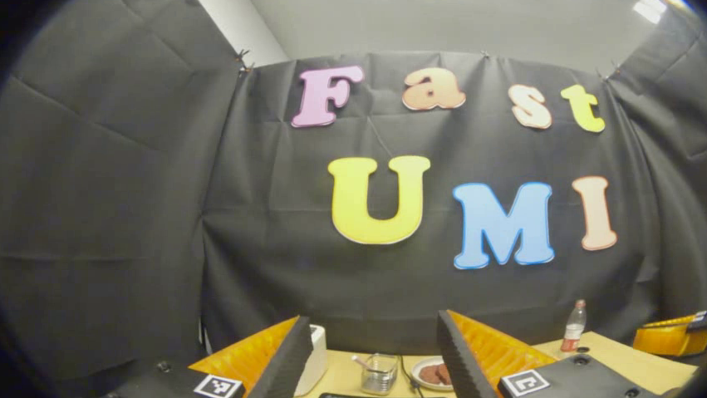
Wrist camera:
pixel (x=354, y=103) camera range: 106.1 centimeters
pixel (x=195, y=164) distance from lens: 93.6 centimeters
range to pixel (x=400, y=68): 108.6 centimeters
depth to pixel (x=280, y=191): 98.7 centimeters
